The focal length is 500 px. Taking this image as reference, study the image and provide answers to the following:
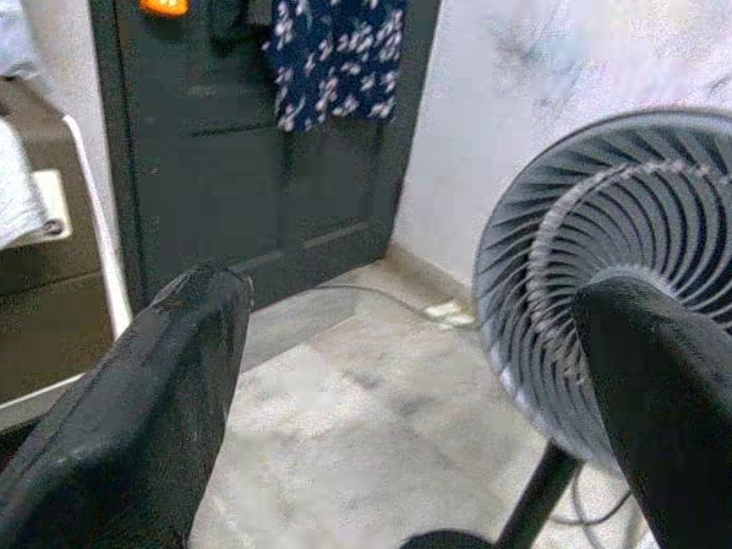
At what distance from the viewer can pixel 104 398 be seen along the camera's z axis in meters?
0.060

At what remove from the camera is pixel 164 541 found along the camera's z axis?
0.068 meters

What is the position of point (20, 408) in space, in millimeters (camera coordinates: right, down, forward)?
(-259, 101, 382)

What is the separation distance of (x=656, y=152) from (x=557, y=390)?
0.178m

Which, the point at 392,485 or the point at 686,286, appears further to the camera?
the point at 392,485

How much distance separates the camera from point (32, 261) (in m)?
0.353

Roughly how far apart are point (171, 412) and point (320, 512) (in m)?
0.913

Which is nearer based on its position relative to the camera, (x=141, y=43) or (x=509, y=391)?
(x=509, y=391)

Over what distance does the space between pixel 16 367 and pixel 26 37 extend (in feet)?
0.959

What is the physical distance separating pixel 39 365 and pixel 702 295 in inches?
17.97

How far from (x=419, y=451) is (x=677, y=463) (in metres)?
1.000

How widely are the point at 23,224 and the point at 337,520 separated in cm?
73.8

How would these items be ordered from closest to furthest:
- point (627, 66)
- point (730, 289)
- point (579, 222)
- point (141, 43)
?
1. point (730, 289)
2. point (579, 222)
3. point (141, 43)
4. point (627, 66)

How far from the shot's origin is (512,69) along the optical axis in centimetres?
116.8

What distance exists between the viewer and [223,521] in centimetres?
85.3

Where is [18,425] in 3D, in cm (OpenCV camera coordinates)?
(-26.3, 11.5, 38.7)

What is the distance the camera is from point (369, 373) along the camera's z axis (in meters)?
1.176

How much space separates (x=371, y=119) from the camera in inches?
45.19

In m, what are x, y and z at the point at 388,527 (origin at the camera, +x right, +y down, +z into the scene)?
(0.039, 0.440, 0.874)

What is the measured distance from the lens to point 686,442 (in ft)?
0.222

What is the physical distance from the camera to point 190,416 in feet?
0.230

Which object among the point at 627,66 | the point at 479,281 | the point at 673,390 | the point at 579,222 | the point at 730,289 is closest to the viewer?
the point at 673,390

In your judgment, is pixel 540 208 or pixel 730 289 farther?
pixel 540 208
